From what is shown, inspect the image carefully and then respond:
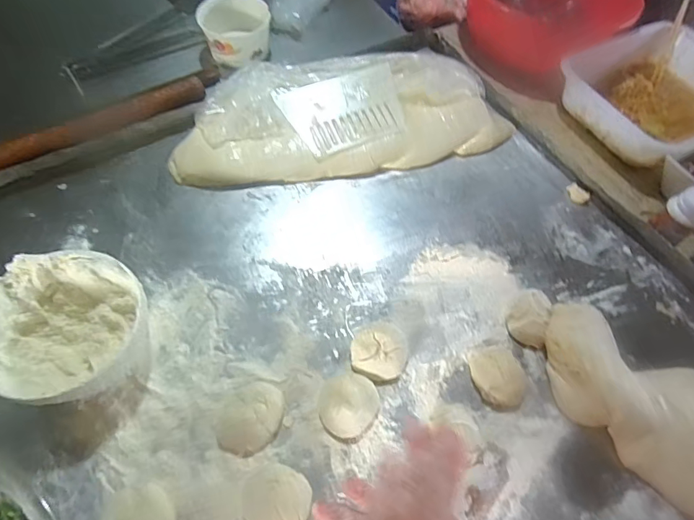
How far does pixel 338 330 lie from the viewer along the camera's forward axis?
1.769 feet

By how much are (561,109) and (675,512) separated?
617 millimetres

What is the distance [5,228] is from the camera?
1.981ft

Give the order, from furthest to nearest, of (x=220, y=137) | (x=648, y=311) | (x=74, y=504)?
(x=220, y=137), (x=648, y=311), (x=74, y=504)

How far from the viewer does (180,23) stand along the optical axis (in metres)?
0.82

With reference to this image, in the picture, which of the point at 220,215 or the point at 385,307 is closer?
the point at 385,307

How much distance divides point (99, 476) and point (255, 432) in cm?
16.0

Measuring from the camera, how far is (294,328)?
539 mm

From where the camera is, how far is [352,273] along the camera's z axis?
580 mm

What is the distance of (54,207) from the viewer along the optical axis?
620 mm

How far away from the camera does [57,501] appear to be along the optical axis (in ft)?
1.47

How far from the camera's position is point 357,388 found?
476mm

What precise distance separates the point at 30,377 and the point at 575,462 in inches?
22.28

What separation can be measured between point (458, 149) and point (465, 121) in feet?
0.15

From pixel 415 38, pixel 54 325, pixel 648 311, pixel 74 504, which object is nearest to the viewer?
pixel 74 504

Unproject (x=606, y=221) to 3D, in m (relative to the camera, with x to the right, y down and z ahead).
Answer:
(0.365, -0.054, 0.620)

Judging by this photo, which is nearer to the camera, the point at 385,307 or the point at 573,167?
the point at 385,307

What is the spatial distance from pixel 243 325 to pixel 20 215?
35.1cm

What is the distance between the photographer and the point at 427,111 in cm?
67.3

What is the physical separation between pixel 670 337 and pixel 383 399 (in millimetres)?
369

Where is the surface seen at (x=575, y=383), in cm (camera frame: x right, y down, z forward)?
(25.1, 13.5, 48.6)

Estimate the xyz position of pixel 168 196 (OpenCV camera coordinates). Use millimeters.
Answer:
(-249, -89, 633)

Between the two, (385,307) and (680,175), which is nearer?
(385,307)
